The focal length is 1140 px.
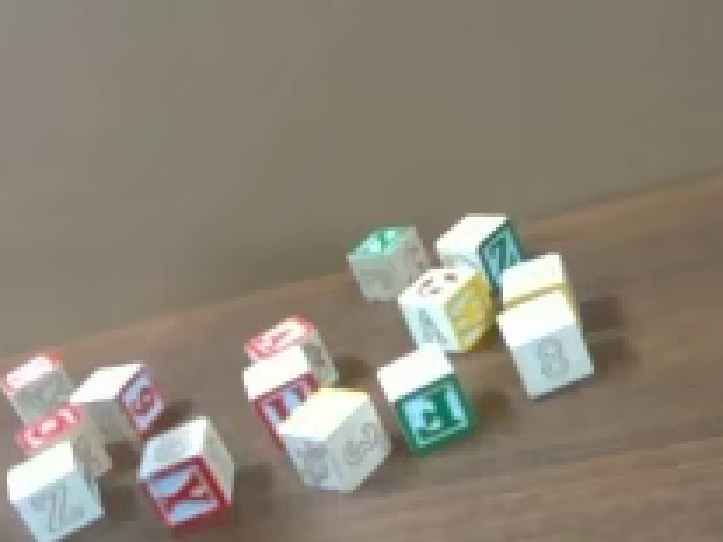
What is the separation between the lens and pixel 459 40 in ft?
1.996

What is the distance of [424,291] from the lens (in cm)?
54.7

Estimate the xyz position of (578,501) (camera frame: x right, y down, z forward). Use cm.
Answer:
(8.0, 8.4, 41.2)

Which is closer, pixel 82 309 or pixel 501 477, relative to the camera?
pixel 501 477

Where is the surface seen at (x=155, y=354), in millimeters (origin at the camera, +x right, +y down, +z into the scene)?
(-116, 48, 694)

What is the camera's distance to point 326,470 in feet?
1.580

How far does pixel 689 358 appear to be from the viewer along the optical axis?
46.1 centimetres

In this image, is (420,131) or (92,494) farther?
(420,131)

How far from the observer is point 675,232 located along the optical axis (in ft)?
1.840

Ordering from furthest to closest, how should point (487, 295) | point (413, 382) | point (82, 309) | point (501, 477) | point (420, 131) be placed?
1. point (82, 309)
2. point (420, 131)
3. point (487, 295)
4. point (413, 382)
5. point (501, 477)

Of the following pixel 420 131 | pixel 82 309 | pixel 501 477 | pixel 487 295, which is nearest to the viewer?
pixel 501 477

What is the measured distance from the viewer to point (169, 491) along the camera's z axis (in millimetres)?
504

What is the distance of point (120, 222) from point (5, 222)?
0.076m

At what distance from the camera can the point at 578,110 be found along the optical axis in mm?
610

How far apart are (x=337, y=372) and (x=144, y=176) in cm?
19.9

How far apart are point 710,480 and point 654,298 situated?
5.48 inches

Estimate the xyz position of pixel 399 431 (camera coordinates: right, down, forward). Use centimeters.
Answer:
(1.9, 7.0, 50.4)

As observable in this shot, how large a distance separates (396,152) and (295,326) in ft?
0.437

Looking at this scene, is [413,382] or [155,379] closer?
[413,382]

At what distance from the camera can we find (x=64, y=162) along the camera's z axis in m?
0.711

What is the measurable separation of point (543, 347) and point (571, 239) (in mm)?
144

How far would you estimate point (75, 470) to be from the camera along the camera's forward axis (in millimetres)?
546

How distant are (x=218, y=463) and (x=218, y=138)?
232 millimetres
